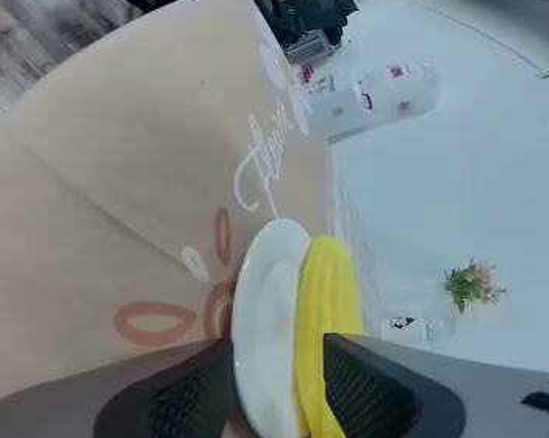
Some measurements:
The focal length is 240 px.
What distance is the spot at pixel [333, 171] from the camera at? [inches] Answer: Approx. 16.7 inches
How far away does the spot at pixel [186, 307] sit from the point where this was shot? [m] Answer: Approx. 0.091 metres
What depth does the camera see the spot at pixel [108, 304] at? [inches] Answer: Approx. 2.5 inches
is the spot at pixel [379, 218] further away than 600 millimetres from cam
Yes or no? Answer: Yes
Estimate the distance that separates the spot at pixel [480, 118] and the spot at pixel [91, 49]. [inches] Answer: Approx. 59.0 inches
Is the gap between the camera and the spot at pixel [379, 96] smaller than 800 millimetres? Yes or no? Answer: No
